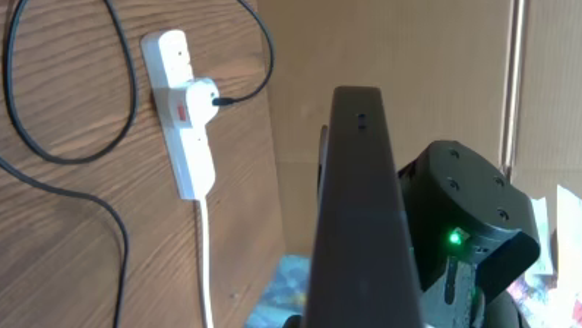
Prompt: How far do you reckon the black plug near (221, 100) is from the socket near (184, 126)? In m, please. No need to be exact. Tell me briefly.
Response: Looks like 0.06 meters.

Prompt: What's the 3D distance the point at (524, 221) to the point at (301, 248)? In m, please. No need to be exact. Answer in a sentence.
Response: I'd say 0.83 meters.

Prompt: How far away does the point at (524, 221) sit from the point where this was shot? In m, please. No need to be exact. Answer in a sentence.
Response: The camera is 0.21 meters from the point at (524, 221).

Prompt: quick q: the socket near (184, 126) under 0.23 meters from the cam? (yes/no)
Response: no

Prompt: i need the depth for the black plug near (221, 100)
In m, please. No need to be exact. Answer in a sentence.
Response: The black plug near (221, 100) sits about 0.57 meters away.

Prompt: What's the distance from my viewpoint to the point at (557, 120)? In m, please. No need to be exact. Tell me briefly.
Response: Somewhere near 0.78 meters.

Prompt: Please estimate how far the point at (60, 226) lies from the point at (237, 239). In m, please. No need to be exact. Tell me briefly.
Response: About 0.38 meters.

